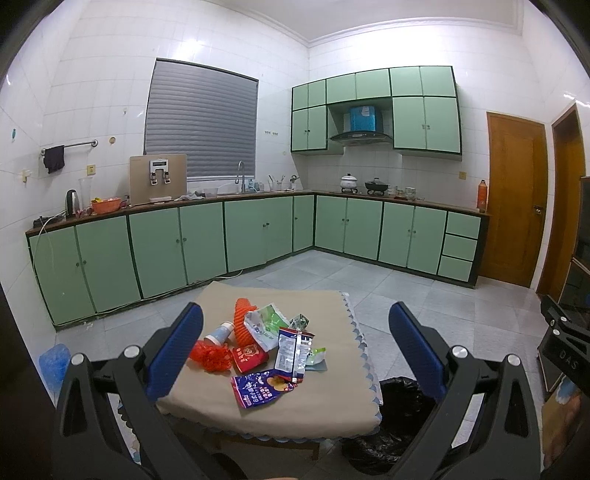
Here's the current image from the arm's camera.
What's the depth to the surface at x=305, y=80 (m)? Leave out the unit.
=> 3.1
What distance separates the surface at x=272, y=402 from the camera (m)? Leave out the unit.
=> 0.4
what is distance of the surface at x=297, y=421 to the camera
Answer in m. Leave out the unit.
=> 0.3
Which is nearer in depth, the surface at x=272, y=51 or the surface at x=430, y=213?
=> surface at x=430, y=213
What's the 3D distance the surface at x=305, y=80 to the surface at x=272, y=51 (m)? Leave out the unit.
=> 0.8
